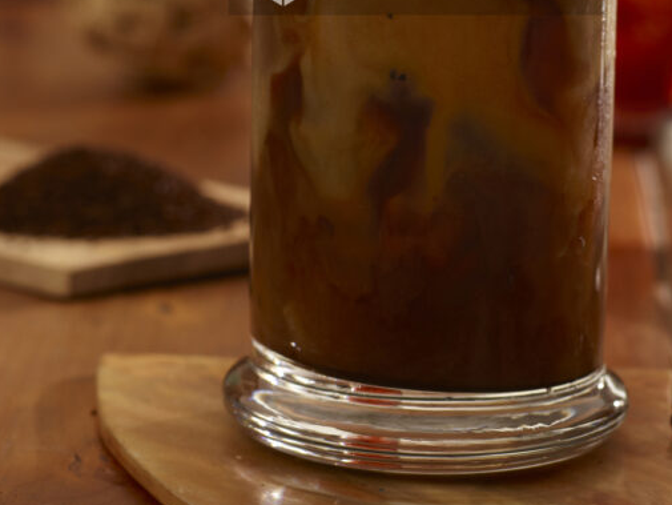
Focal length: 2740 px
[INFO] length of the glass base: 3.0 in.
